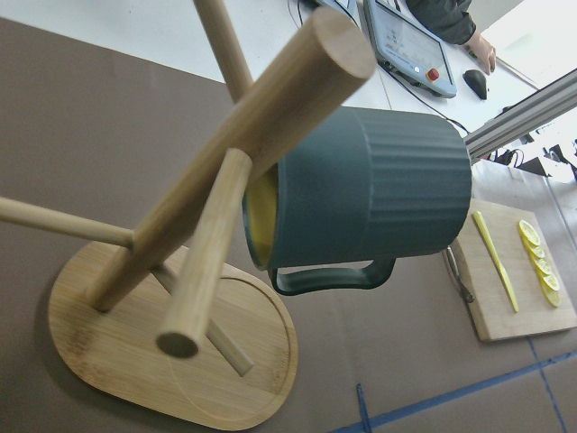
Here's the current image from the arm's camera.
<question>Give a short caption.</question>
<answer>Dark green mug by a wooden rack</answer>
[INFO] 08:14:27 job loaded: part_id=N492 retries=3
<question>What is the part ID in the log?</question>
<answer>The part ID is N492.</answer>
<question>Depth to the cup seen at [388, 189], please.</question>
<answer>183 millimeters.</answer>
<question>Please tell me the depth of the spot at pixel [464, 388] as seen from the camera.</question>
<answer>538 millimeters.</answer>
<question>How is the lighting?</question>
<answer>Bright and fairly even</answer>
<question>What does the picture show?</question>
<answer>A dark green ribbed mug beside a wooden mug rack on a brown surface, with a cutting board holding yellow slices and a person's hand in the background.</answer>
